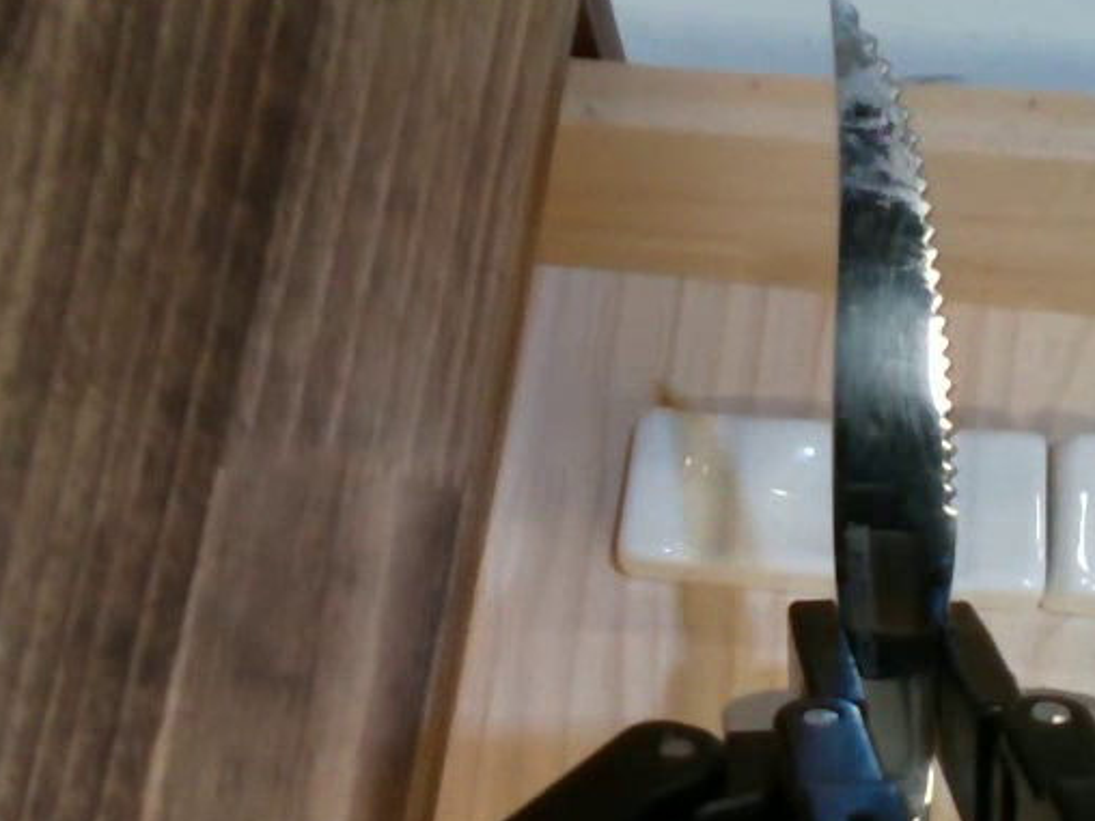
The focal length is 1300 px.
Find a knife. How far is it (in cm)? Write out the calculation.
Position in the image: (891, 490)
Edges: (835, 415), (947, 411)
Apparent span = √((947 − 835)² + (415 − 411)²) = 112 px
Actual span ≈ 1.4 cm
Depth = focal length × actual span ÷ apparent span = 1300 × 1.4 ÷ 112 = 16.2 cm
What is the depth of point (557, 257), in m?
0.359
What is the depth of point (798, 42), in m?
0.398
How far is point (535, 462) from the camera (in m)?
0.355
